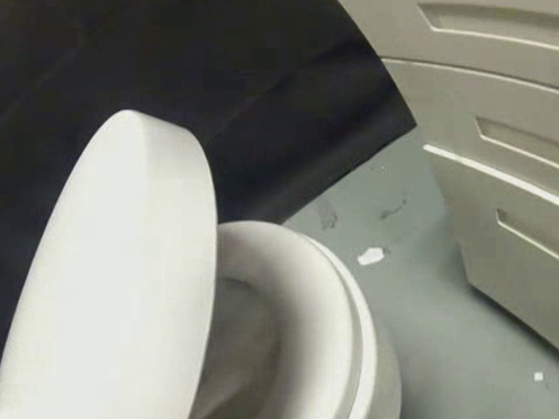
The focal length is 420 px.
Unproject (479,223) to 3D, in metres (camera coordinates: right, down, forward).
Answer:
(0.240, 0.005, 0.461)

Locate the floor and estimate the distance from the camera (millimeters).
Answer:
[474,342], 597 millimeters

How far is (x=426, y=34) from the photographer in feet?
0.95

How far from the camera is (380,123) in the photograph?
146.7cm

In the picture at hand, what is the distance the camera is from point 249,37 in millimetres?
1080

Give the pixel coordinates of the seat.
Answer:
[312, 367]

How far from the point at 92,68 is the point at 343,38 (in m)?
0.77

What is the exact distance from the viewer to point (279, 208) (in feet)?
4.54

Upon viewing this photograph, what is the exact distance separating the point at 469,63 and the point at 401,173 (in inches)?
33.24

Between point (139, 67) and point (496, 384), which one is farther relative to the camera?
point (139, 67)

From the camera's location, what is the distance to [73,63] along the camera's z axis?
0.86 metres

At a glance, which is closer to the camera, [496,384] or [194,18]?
[496,384]

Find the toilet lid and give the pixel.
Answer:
[108,342]

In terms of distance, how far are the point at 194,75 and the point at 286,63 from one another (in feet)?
0.94

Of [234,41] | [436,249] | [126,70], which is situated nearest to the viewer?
[436,249]

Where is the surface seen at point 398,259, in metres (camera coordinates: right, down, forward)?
(0.247, 0.106, 0.839)

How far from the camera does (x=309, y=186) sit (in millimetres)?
1406

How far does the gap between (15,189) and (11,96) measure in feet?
0.90

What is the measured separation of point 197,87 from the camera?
1064mm

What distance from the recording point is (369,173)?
1170 millimetres
